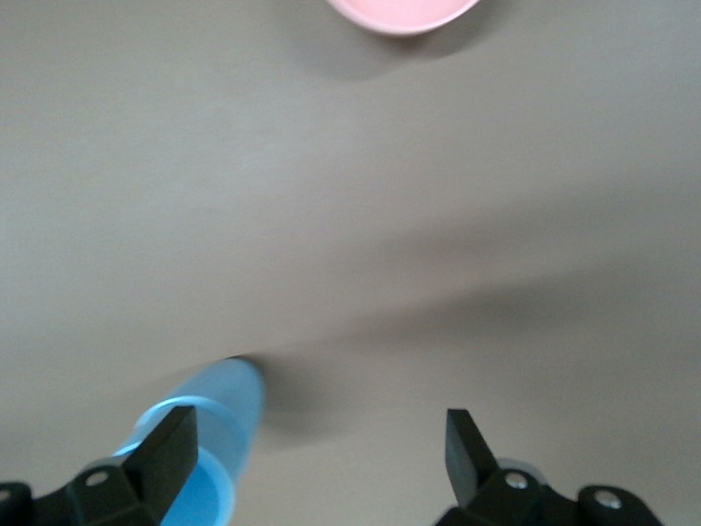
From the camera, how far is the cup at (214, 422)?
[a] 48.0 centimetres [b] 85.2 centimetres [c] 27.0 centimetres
c
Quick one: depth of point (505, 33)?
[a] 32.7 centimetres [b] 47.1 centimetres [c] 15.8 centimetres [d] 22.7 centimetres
a
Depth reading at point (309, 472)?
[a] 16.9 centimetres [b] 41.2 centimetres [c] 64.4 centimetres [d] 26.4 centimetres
b
